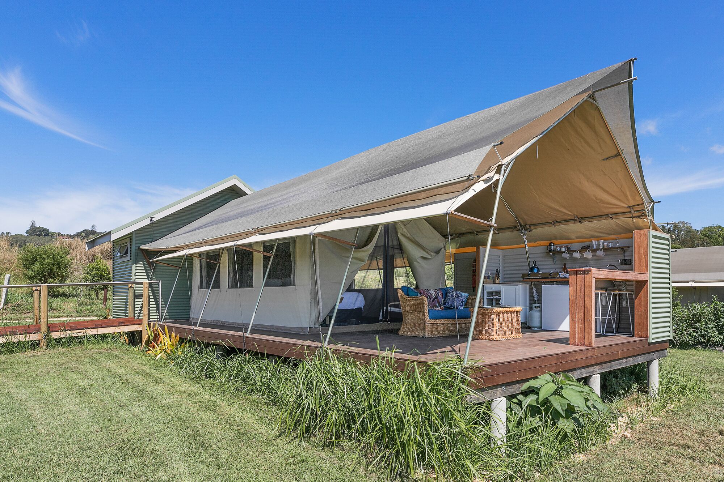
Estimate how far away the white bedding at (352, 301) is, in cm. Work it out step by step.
Endpoints: (339, 304), (364, 304)
Actual span ~ 39.0 cm
Apparent span = 364 - 339 = 25 px
Focal length ~ 470 px
Distance from the camera = focal length * actual span / apparent span = 470 * 39.0 / 25 = 733.2 cm
